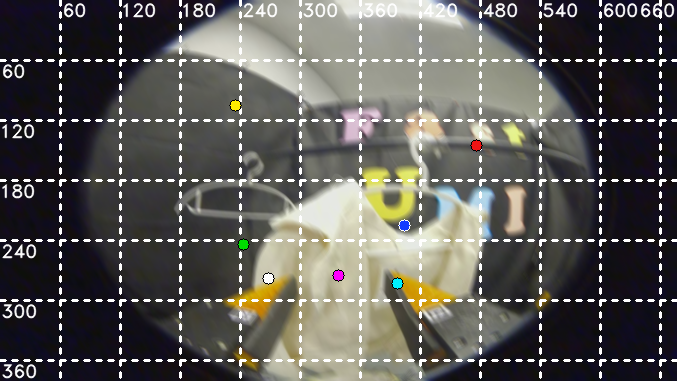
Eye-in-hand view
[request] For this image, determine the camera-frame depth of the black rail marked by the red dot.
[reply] 20.3 cm
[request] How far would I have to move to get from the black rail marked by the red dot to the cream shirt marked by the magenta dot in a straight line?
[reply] 30.7 cm
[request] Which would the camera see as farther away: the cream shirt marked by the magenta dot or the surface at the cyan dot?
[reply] the cream shirt marked by the magenta dot
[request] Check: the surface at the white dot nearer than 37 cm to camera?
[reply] yes
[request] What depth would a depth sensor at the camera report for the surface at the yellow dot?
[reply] 78.5 cm
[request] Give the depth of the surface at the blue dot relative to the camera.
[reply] 83.2 cm
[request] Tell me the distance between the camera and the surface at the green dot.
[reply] 88.4 cm
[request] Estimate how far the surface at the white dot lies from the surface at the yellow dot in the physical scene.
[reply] 111.9 cm
